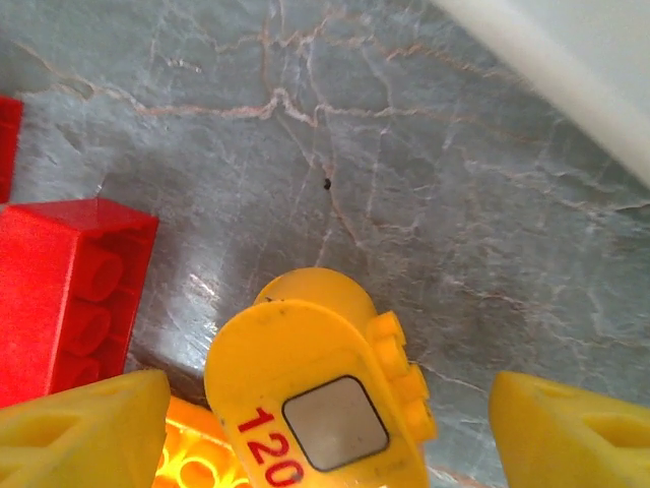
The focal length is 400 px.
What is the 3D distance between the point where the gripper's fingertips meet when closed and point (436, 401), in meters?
0.037

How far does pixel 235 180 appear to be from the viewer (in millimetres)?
110

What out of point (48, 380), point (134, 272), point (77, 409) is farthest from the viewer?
point (134, 272)

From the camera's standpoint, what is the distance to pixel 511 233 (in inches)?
4.05

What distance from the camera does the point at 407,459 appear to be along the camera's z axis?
82 mm

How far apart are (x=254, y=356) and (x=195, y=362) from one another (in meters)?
0.047

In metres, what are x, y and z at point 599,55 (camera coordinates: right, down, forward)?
(0.064, -0.044, 0.093)

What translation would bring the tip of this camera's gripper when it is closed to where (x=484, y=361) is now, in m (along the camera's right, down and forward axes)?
(0.043, -0.002, 0.016)

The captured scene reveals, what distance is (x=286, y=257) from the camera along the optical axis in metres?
0.112

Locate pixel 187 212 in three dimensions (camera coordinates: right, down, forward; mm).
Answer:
(-41, -8, 114)

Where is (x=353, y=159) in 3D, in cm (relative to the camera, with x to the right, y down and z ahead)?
(0.7, -2.2, 10.5)

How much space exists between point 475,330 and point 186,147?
95mm

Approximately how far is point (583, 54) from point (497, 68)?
0.064 ft

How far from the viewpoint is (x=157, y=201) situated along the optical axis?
0.114 m

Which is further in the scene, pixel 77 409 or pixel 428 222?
pixel 428 222

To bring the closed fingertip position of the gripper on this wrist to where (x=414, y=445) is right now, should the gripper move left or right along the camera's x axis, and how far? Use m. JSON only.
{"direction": "right", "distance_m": 0.018}

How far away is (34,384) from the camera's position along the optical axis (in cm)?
9.2

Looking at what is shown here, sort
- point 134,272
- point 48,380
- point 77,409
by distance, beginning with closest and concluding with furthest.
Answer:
1. point 77,409
2. point 48,380
3. point 134,272

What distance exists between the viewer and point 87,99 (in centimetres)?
11.2

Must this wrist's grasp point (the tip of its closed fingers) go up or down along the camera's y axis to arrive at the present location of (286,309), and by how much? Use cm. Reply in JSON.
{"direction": "up", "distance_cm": 2.1}

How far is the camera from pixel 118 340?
11.5cm

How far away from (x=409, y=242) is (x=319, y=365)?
43mm

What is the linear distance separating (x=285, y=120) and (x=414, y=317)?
64 millimetres

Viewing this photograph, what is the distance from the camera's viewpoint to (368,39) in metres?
0.100

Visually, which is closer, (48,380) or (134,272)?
(48,380)

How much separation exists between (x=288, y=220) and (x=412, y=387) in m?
0.053

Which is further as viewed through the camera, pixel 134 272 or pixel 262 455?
pixel 134 272
